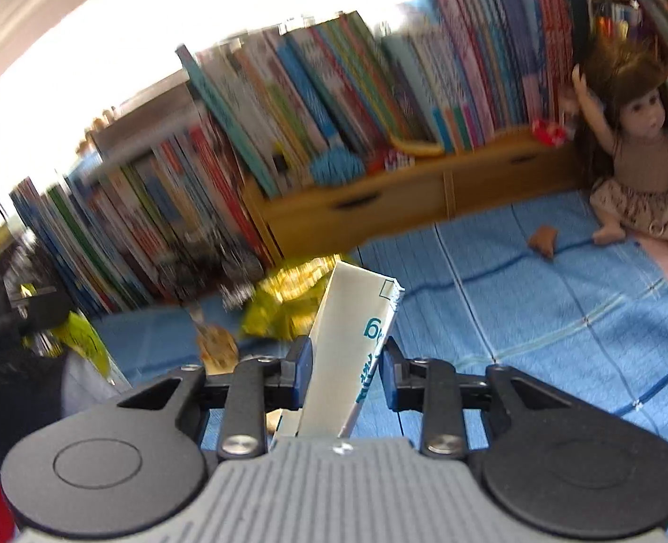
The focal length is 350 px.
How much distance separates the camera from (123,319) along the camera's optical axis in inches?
19.91

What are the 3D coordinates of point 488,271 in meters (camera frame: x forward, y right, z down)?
(0.381, 0.179, 0.002)

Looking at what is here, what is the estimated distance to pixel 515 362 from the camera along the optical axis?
0.953 ft

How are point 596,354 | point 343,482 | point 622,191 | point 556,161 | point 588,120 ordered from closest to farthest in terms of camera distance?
point 343,482
point 596,354
point 588,120
point 622,191
point 556,161

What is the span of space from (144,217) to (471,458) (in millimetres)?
509

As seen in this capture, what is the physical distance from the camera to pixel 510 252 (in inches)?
15.19

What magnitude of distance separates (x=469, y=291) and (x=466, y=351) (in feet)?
0.279

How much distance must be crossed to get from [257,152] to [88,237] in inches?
11.64

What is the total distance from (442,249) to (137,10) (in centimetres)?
69.9

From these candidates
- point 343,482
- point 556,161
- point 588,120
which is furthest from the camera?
point 556,161

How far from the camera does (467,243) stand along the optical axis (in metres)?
0.421

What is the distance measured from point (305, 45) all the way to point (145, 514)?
457 mm

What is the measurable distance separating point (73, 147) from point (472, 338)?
2.212ft

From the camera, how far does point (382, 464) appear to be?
0.052 metres

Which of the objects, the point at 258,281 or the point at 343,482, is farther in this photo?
the point at 258,281

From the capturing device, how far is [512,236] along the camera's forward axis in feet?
1.340

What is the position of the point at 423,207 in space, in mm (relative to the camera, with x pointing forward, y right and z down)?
(455, 120, -85)

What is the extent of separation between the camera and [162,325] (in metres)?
0.480

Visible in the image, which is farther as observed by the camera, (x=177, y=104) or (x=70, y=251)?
(x=70, y=251)

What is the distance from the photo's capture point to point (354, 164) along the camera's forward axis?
17.02 inches

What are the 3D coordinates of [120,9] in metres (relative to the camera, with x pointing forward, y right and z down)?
(0.442, -0.422, -0.500)

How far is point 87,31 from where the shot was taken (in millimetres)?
450

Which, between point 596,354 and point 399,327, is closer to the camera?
point 596,354
